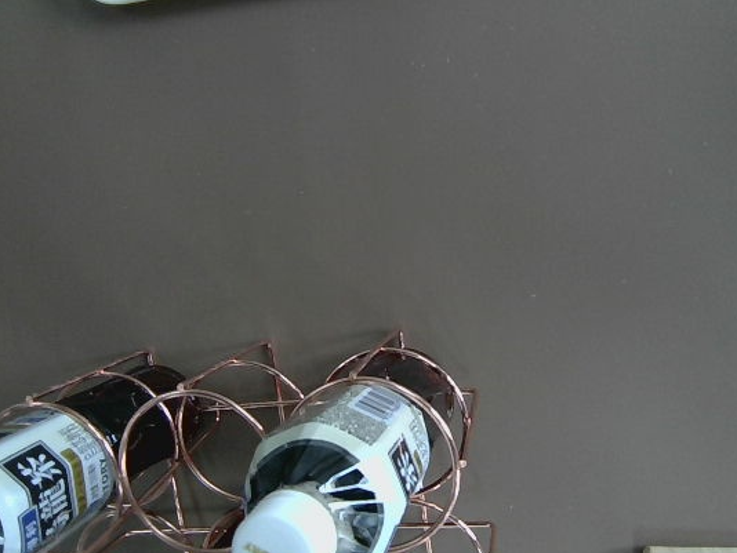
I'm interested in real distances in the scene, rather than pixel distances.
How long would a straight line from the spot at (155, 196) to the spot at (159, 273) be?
5.1 cm

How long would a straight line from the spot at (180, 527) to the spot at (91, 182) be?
25.0 cm

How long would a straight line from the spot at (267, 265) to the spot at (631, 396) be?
24.3 cm

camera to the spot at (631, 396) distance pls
38.8 cm

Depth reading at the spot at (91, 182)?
42.6 cm

